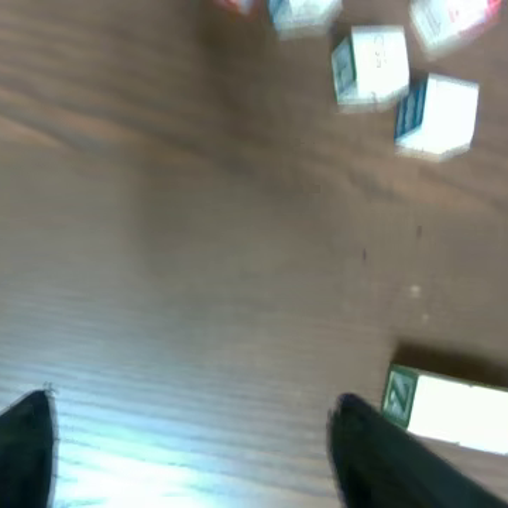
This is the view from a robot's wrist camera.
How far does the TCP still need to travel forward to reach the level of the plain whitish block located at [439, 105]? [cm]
17.8 centimeters.
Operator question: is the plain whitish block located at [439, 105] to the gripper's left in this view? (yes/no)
No.
